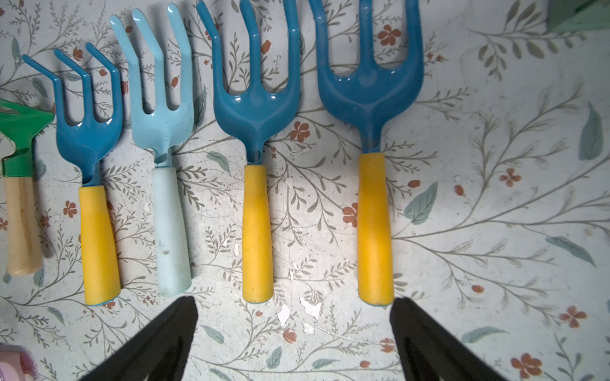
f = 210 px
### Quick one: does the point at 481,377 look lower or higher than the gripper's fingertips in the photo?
The point at 481,377 is lower in the photo.

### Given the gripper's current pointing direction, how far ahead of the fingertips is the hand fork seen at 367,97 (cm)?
Still 10.5 centimetres.

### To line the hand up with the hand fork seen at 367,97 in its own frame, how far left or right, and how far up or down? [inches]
The gripper should go 2.0 inches right and 2.9 inches up.

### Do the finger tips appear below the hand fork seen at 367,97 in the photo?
Yes.

